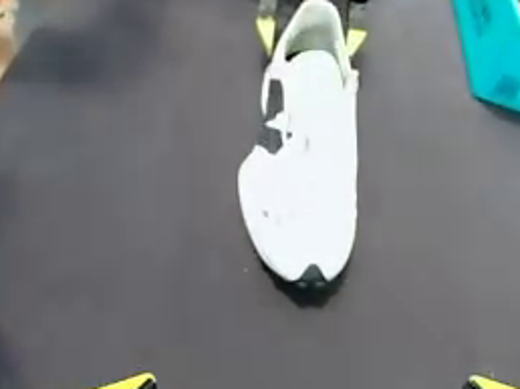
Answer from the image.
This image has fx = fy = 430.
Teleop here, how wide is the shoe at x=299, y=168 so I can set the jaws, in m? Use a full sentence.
Measured across, the shoe at x=299, y=168 comes to 0.088 meters.
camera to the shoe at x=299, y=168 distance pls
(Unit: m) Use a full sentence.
The camera is separated from the shoe at x=299, y=168 by 0.358 meters.
